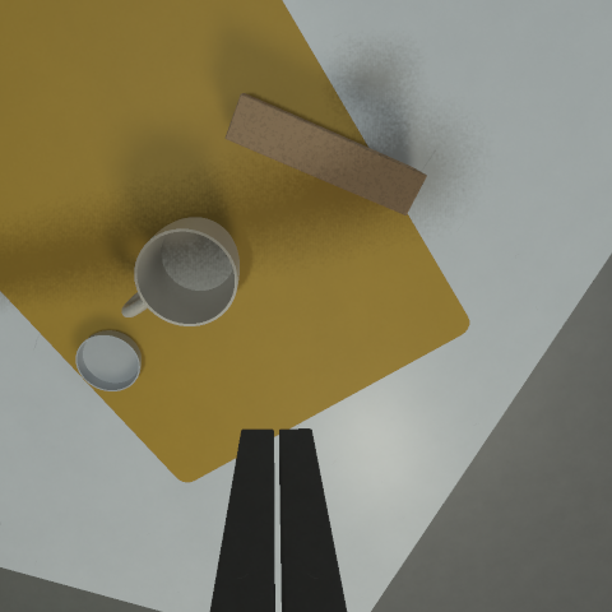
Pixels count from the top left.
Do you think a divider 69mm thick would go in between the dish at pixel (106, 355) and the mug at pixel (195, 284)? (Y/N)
N

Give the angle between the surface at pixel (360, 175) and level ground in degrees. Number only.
0

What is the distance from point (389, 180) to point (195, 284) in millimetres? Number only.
187

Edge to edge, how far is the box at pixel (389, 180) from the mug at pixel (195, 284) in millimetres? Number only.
65

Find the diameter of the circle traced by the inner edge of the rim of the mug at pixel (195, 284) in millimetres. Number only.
74

